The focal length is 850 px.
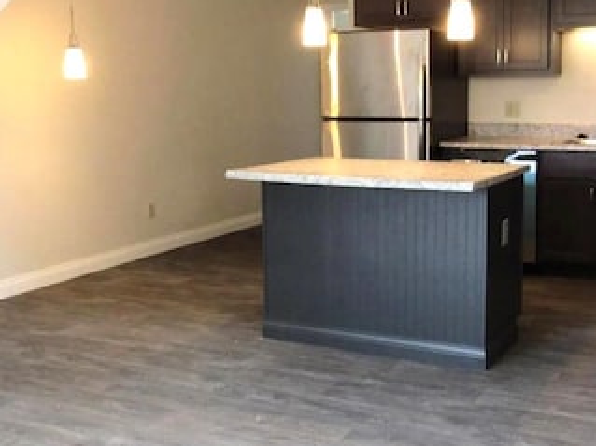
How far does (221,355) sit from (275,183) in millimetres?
926

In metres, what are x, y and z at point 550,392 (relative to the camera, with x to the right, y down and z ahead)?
(1.09, 0.74, 3.67)

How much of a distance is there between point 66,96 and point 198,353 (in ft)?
8.43

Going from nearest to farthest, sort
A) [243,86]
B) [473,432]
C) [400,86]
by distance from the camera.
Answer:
[473,432] < [400,86] < [243,86]

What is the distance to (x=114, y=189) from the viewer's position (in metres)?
6.57

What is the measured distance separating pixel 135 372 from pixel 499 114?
3.64 meters

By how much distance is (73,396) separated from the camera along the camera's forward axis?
3819mm

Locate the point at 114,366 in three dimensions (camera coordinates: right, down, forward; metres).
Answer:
(-0.88, 0.69, 4.21)

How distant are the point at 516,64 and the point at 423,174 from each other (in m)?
2.40

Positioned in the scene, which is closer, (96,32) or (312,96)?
(96,32)

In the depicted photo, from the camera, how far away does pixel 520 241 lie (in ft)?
14.6

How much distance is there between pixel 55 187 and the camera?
6.08 metres

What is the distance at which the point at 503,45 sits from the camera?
19.8 feet

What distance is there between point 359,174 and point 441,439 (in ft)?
4.60

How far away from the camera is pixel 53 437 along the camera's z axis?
337 cm

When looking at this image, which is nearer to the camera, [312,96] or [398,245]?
[398,245]

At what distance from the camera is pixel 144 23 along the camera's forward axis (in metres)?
6.67

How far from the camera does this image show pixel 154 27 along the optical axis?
22.2 ft

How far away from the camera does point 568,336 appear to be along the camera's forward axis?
4.45m

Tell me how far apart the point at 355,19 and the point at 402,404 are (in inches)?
149

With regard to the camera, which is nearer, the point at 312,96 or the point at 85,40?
the point at 85,40

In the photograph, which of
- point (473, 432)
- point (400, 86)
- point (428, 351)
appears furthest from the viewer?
point (400, 86)

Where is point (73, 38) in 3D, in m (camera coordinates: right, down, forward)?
(-1.42, -1.18, 5.51)
